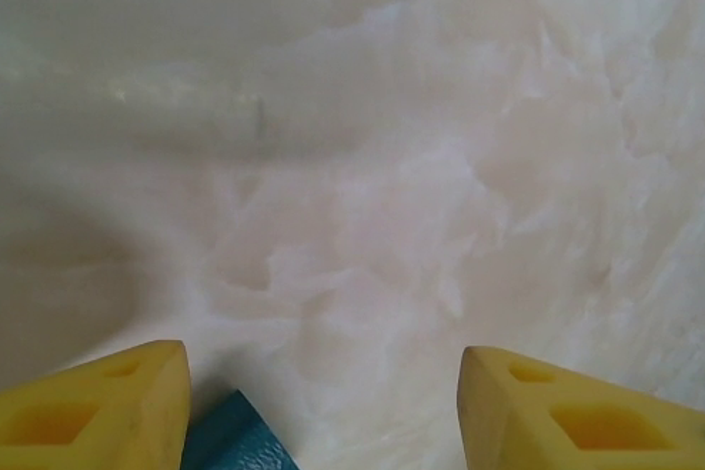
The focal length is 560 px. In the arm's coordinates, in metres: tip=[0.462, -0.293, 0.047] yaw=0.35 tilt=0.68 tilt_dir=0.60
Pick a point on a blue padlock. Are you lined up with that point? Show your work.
Blue padlock: pixel (236, 456)
Spot straight below the gripper: (243, 305)
Error right in the picture ≈ -0.010 m
Error up in the picture ≈ -0.023 m
Picture right, in the arm's axes = (cos(yaw), sin(yaw)) = (cos(0.35), sin(0.35)) = (0.939, 0.343)
Picture up, in the arm's axes = (-sin(yaw), cos(yaw)) = (-0.343, 0.939)
Move = error right × picture right + error up × picture up = -0.010 × (0.939, 0.343) + (-0.023) × (-0.343, 0.939) = (-0.002, -0.025) m
Goal = tip + move = (0.462, -0.293) + (-0.002, -0.025) = (0.460, -0.318) m
Distance to move = √((-0.002)² + (-0.025)²) = 0.025 m
Lined up (within 0.02 m)? 0.025 ≥ 0.02, so no
